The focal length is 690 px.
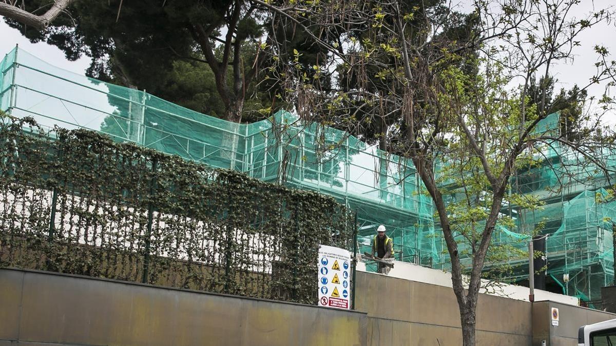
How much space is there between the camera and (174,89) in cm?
3111

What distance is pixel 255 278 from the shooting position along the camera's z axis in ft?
38.6

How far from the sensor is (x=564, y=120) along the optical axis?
1460 cm

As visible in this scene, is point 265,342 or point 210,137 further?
point 210,137

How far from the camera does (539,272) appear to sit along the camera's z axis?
2680 centimetres

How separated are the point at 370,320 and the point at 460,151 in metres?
3.86

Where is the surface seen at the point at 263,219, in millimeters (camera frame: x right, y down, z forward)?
(-787, 810, 12102)

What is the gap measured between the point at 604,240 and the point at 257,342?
24303 millimetres

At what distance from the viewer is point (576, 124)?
14133 mm

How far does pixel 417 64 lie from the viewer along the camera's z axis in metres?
13.7

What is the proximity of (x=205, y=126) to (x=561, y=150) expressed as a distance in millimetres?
10248

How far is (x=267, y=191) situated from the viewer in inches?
479

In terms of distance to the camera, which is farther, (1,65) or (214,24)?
(214,24)

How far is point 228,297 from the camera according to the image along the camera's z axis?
10.9 meters

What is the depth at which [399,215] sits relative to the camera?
25766 mm

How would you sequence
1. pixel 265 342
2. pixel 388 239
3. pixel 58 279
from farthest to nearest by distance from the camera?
pixel 388 239
pixel 265 342
pixel 58 279

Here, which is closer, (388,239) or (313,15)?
(313,15)

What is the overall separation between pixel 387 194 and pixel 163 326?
52.9 feet

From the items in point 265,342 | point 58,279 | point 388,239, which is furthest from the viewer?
point 388,239

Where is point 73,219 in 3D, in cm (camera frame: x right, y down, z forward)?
(-329, 65, 970)

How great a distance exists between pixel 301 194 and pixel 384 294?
9.54 ft

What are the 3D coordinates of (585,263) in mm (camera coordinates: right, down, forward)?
(12199, 3995, 30359)

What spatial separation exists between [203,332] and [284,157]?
10.2 feet
